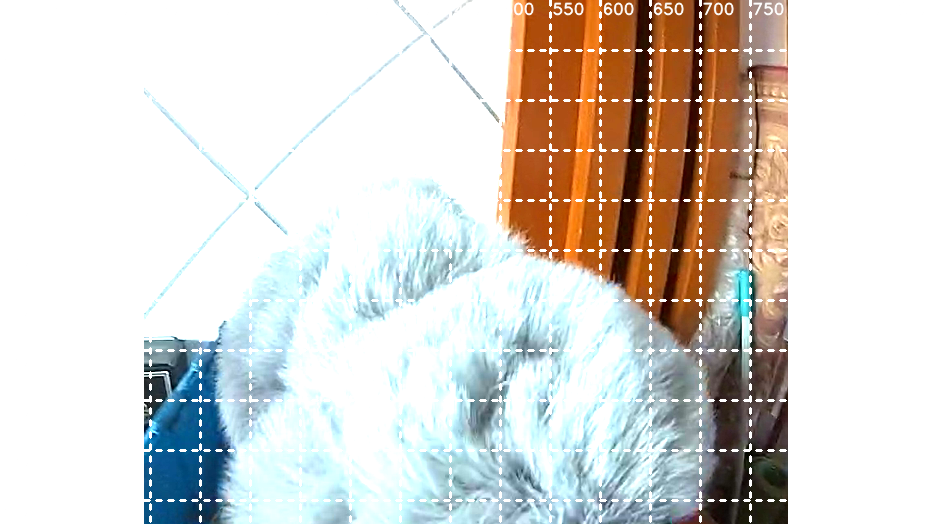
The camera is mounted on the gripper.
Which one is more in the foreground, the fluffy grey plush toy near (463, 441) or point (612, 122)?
The fluffy grey plush toy near (463, 441).

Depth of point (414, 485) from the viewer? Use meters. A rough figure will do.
0.07 m or so.

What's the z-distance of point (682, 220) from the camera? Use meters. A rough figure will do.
About 0.97 m.

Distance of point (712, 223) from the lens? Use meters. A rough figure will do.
Around 0.96 m.

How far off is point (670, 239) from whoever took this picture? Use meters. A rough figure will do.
That's 0.93 m.

